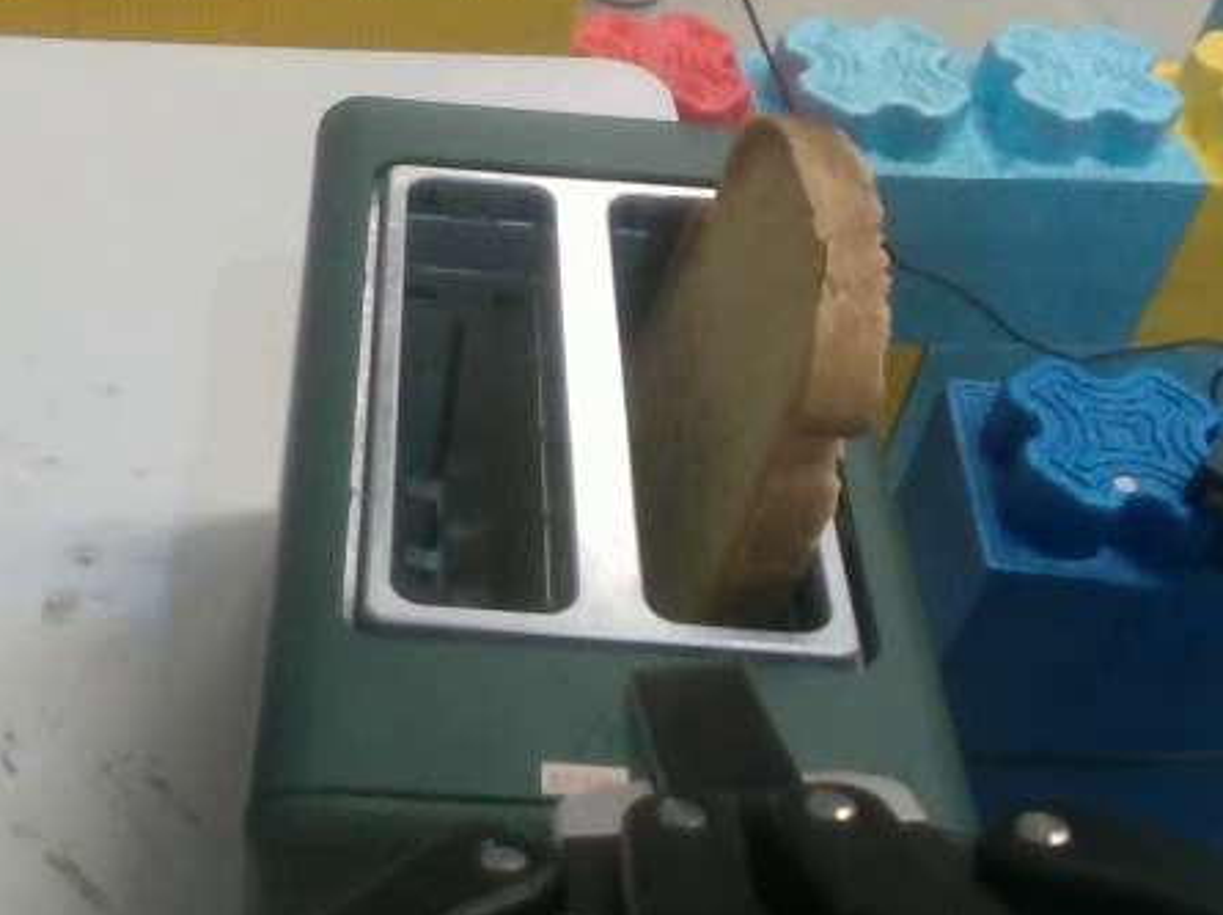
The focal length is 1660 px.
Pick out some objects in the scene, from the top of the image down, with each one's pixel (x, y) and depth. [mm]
- red toy block: [696, 59], 1187 mm
- blue toy block: [1045, 174], 1177 mm
- bread slice: [762, 344], 335 mm
- yellow toy block: [902, 361], 1281 mm

